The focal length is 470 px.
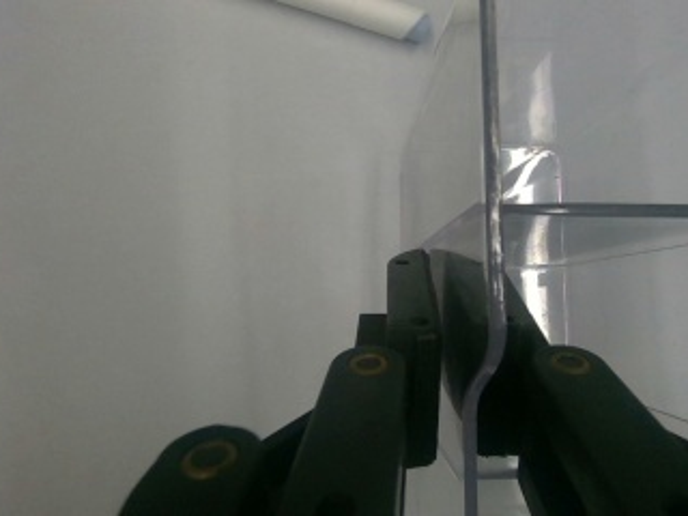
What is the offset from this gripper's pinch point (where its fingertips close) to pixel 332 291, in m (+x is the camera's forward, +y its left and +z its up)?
(0.068, 0.024, -0.006)

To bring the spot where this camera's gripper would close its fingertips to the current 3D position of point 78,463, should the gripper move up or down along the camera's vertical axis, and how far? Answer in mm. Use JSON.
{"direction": "down", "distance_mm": 66}

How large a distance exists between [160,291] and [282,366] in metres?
0.052

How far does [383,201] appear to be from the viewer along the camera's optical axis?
0.593 ft

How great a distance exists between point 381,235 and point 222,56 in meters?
0.091

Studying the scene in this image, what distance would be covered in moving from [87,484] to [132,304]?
0.213ft

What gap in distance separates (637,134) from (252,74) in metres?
0.159

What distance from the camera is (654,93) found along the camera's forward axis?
7.32 inches

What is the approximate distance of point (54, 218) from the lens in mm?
178

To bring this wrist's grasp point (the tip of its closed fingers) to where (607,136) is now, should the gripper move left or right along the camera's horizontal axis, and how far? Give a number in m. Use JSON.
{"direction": "right", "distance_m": 0.090}

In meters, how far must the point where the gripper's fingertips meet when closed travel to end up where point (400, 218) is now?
0.072

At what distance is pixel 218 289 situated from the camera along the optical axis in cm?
17.8

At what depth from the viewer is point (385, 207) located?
0.593 ft

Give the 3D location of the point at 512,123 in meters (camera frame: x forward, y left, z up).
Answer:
(0.184, -0.069, 0.055)

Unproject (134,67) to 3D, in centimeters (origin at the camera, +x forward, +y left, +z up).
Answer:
(18.1, 7.8, 7.1)

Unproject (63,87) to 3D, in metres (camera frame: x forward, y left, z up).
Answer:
(0.180, 0.102, 0.063)

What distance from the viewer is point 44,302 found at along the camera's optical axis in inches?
6.92

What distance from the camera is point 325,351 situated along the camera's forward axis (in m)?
0.177

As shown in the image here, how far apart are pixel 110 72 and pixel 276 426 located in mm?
145

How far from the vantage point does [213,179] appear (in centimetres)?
18.0

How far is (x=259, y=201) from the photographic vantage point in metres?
0.180

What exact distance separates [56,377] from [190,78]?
0.118 m
